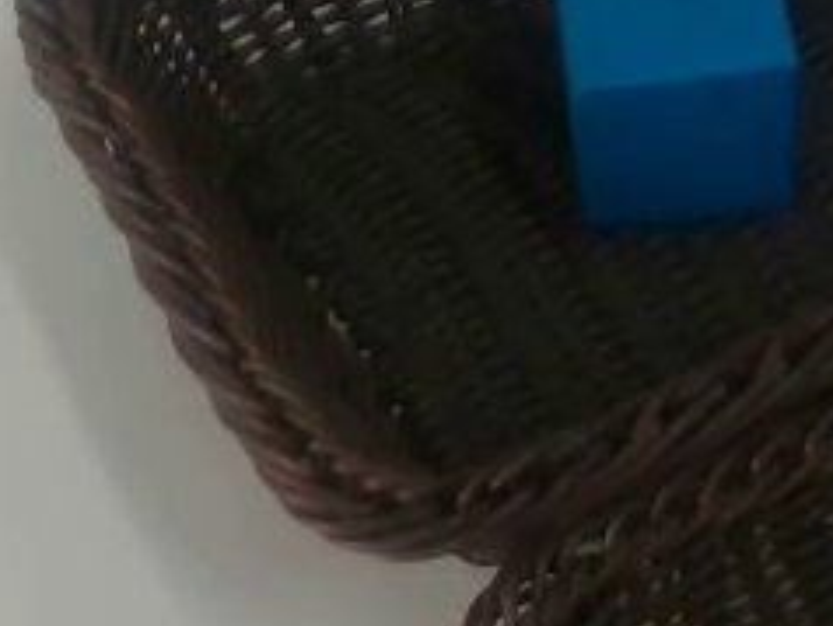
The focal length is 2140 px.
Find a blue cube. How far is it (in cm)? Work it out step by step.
Location: (680, 54)
Opposite edges: (565, 83), (794, 56)
Size in pixels = sqrt((794 - 565)**2 + (83 - 56)**2) = 231 px
Real size ~ 5.0 cm
Distance = focal length * real size / size in pixels = 2140 * 5.0 / 231 = 46.3 cm
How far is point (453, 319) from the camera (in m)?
0.487
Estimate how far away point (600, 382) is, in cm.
47.6
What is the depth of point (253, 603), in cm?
46.3
